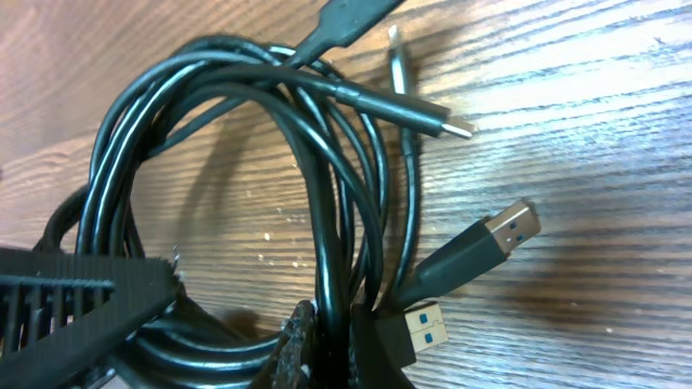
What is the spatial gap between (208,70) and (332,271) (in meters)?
0.085

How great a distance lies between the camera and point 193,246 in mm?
189

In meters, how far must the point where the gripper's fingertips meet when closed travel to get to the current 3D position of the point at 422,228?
0.047

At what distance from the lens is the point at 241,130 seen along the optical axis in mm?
169

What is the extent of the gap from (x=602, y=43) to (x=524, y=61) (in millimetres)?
20

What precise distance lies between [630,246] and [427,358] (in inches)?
2.85

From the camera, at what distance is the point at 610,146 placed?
3.86 inches

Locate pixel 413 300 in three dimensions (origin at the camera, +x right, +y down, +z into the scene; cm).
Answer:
(2.4, 3.7, 12.0)

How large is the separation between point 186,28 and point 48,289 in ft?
0.485

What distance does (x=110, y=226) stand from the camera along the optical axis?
13.0 centimetres

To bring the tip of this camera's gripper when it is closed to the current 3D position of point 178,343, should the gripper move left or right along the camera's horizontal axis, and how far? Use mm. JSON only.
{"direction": "left", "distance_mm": 53}

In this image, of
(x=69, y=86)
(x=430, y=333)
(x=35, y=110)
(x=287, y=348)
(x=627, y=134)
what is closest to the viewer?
(x=287, y=348)

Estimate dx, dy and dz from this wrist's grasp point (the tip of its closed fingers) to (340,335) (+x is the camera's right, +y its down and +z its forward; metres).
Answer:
(0.000, -0.002, -0.014)

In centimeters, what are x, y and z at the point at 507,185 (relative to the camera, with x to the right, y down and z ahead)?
(5.2, -0.2, 11.1)

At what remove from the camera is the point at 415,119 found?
0.098 m

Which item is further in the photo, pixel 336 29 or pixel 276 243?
pixel 276 243

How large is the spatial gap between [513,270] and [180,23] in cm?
20.3

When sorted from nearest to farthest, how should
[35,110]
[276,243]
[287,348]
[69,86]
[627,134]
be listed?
[287,348] < [627,134] < [276,243] < [69,86] < [35,110]

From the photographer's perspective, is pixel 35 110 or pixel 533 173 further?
pixel 35 110

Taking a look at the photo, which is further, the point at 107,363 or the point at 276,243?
the point at 276,243

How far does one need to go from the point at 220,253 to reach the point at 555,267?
147 millimetres

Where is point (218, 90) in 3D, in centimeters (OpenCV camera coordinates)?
(-4.1, -3.4, 11.7)

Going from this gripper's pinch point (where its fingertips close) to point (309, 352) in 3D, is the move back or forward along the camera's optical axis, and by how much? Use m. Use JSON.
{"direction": "back", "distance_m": 0.028}

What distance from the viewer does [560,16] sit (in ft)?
0.339

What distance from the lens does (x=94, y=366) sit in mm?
100

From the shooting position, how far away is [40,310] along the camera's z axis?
3.85 inches

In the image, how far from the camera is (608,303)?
0.324ft
